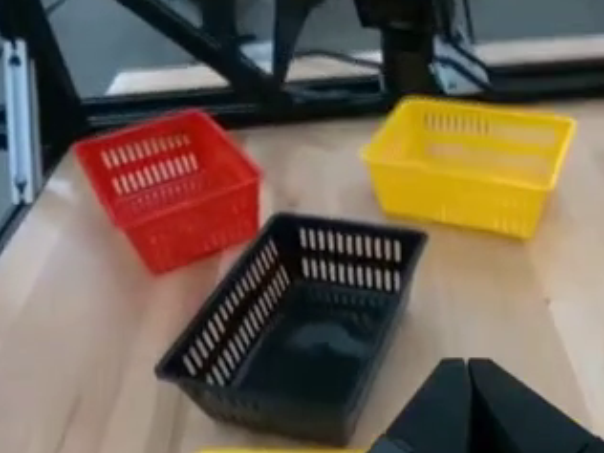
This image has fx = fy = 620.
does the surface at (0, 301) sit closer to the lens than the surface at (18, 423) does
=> nope
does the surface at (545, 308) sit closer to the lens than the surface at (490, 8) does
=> yep
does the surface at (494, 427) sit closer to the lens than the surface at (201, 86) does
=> yep
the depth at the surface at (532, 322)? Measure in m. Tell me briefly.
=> Around 0.384m.
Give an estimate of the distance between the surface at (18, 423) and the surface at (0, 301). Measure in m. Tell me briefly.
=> The distance is about 0.129m.
